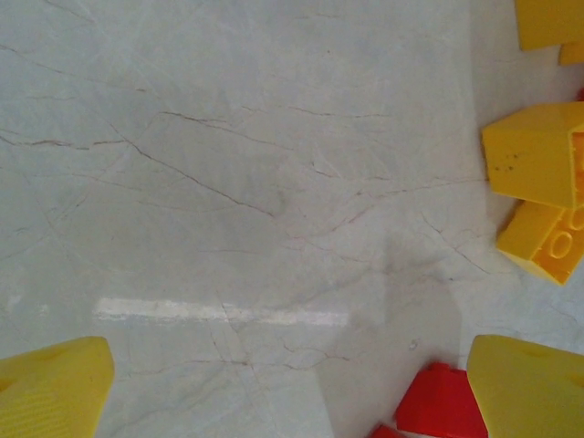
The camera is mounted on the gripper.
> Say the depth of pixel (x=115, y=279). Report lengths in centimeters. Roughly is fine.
About 13 centimeters.
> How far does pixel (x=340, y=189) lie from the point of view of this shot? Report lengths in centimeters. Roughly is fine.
Depth: 15 centimeters.
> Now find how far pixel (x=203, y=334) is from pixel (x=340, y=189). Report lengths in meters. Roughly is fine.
About 0.08 meters apart.
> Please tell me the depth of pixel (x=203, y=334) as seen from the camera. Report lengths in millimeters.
I'd say 147 millimeters.
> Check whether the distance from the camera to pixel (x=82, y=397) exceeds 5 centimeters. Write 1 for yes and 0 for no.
1
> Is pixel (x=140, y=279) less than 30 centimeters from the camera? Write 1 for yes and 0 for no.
1
